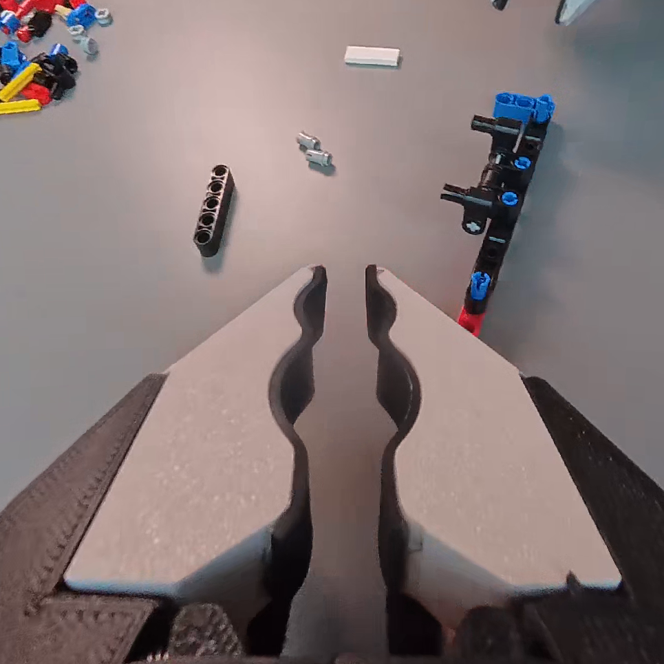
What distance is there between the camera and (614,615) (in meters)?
0.061

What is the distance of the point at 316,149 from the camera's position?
224 mm

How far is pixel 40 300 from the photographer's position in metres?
0.207

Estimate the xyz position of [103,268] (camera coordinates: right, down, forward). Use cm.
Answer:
(-8.5, -2.4, 21.1)

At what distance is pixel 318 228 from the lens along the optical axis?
20.8 centimetres

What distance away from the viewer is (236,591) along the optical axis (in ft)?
0.225

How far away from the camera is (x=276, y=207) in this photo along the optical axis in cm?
21.6

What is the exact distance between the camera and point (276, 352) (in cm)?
10.1

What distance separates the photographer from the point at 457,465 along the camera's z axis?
79 millimetres

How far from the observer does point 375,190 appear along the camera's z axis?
0.702ft

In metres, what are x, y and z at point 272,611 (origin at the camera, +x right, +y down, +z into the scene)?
(-0.015, 0.073, 0.148)

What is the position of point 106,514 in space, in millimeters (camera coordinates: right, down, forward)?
(-29, 23, 73)
